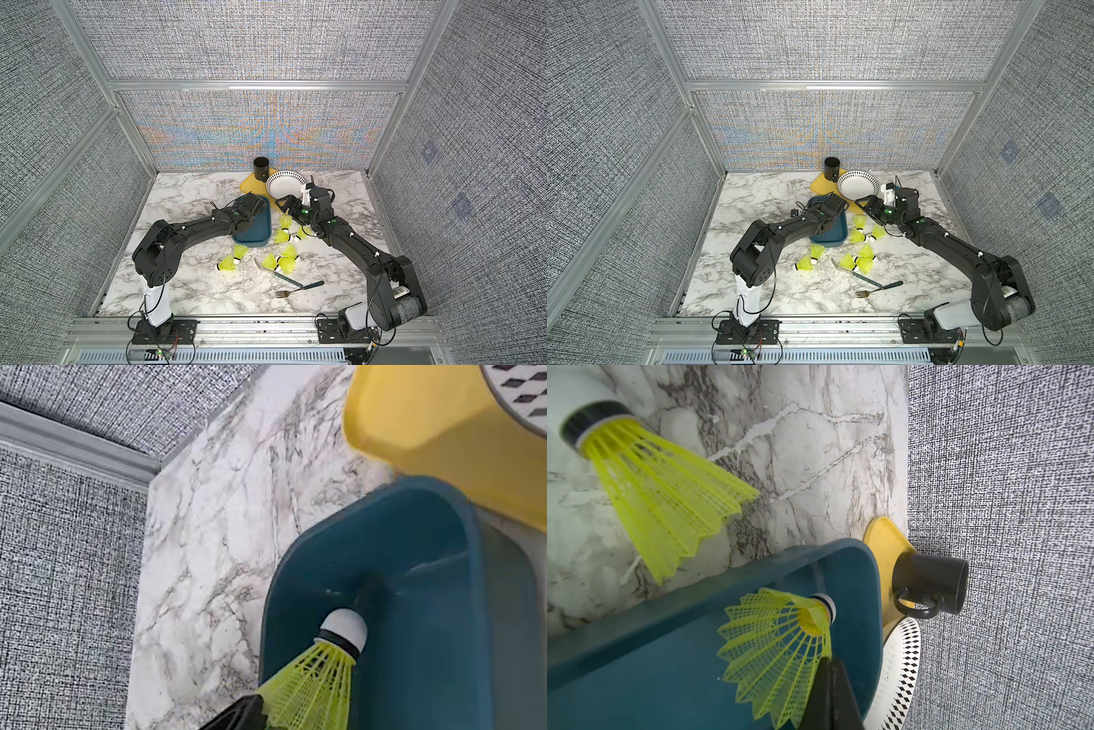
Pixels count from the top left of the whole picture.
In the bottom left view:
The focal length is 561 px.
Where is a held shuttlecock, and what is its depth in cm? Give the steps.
Pixel: (314, 690)
Edge pixels: (272, 676), (351, 691)
Size in pixels = sqrt((351 - 272)^2 + (691 - 676)^2) = 80 px
True size ≈ 4.6 cm
Depth = focal length * true size / size in pixels = 561 * 4.6 / 80 = 32.3 cm
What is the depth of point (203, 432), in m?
0.67
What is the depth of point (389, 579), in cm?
34.6
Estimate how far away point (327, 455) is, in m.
0.44
